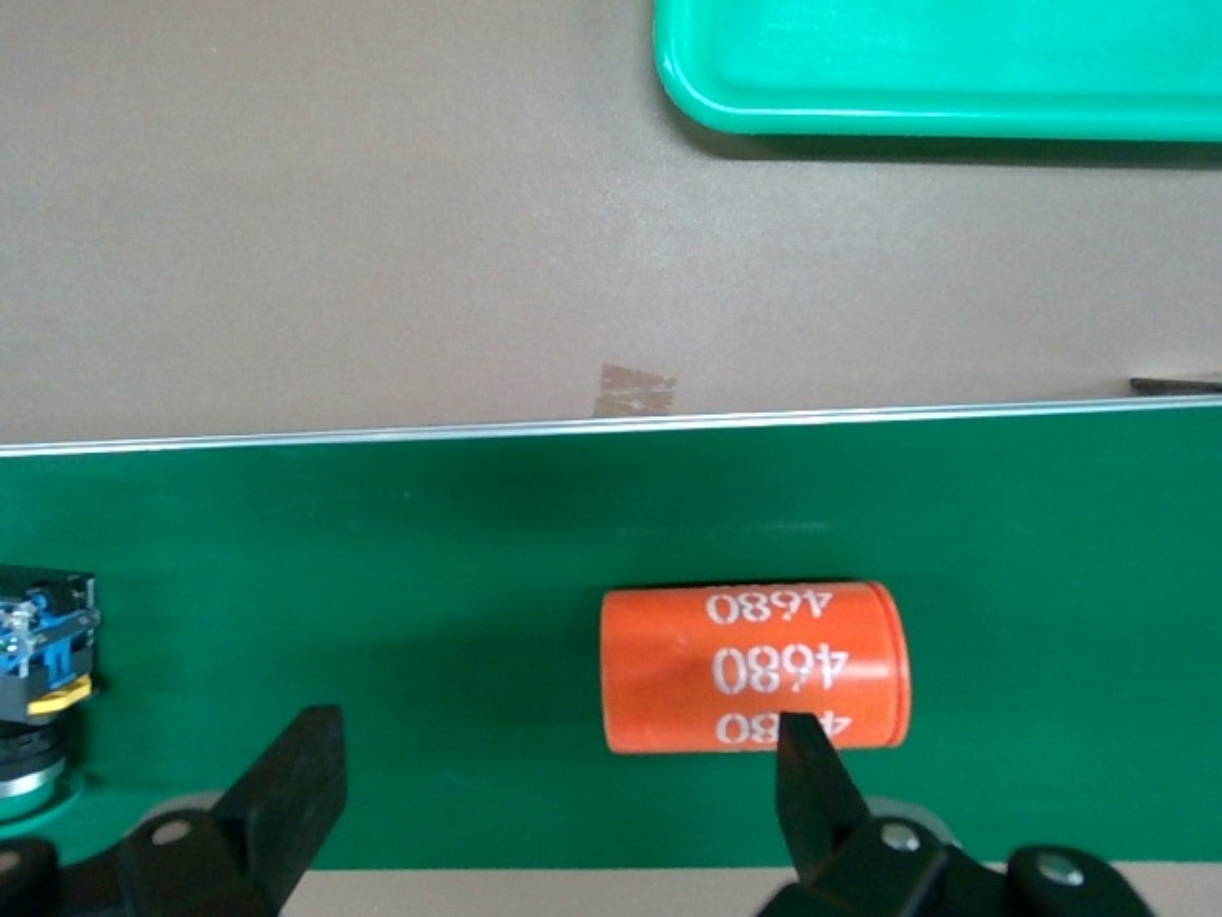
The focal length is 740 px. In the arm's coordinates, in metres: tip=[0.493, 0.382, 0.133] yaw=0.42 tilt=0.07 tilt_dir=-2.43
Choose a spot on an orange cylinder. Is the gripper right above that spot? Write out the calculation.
Orange cylinder: at (701, 663)
Where the gripper would land: (593, 623)
Gap right in the picture ≈ 0.031 m
Gap up in the picture ≈ -0.001 m
Picture right, in the arm's axes = (cos(yaw), sin(yaw)) = (cos(0.42), sin(0.42)) = (0.913, 0.408)
Picture up, in the arm's axes = (-sin(yaw), cos(yaw)) = (-0.408, 0.913)
Move = gap right × picture right + gap up × picture up = 0.031 × (0.913, 0.408) + (-0.001) × (-0.408, 0.913) = (0.029, 0.012) m
Target = tip + move = (0.493, 0.382) + (0.029, 0.012) = (0.522, 0.394) m
Length of the move = √(0.029² + 0.012²) = 0.031 m
Lined up (within 0.02 m)? 0.031 ≥ 0.02, so no
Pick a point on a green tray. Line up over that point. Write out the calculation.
Green tray: at (923, 67)
Where the gripper would land: (593, 623)
Gap right in the picture ≈ 0.116 m
Gap up in the picture ≈ 0.185 m
Picture right, in the arm's axes = (cos(yaw), sin(yaw)) = (cos(0.42), sin(0.42)) = (0.913, 0.408)
Picture up, in the arm's axes = (-sin(yaw), cos(yaw)) = (-0.408, 0.913)
Move = gap right × picture right + gap up × picture up = 0.116 × (0.913, 0.408) + 0.185 × (-0.408, 0.913) = (0.030, 0.216) m
Target = tip + move = (0.493, 0.382) + (0.030, 0.216) = (0.523, 0.598) m
Length of the move = √(0.030² + 0.216²) = 0.218 m
Lined up before the move (within 0.02 m)? 0.218 ≥ 0.02, so no
